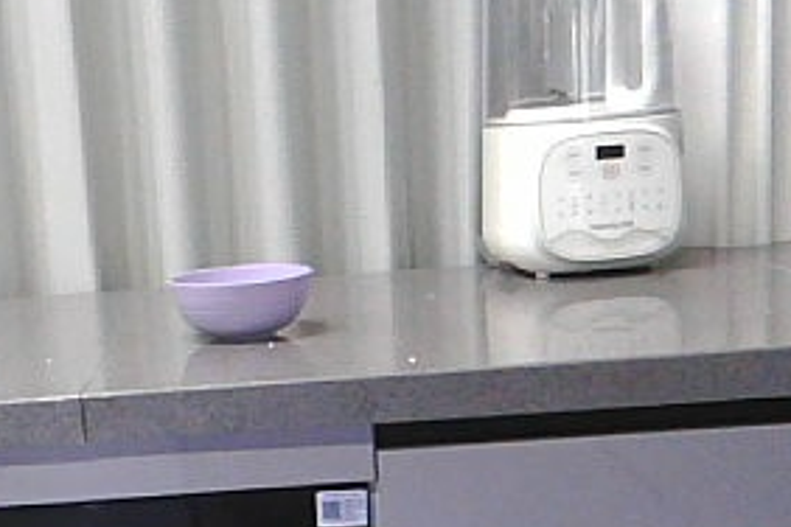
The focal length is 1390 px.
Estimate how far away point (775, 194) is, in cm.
164.4
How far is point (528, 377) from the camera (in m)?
1.06
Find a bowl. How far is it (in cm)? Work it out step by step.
Position in the image: (222, 301)
Edge pixels: (178, 301), (304, 301)
Apparent span = 304 - 178 = 126 px
Real span ≈ 11.4 cm
Depth = focal length · real span / apparent span = 1390 · 11.4 / 126 = 125.8 cm
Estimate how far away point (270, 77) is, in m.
1.64
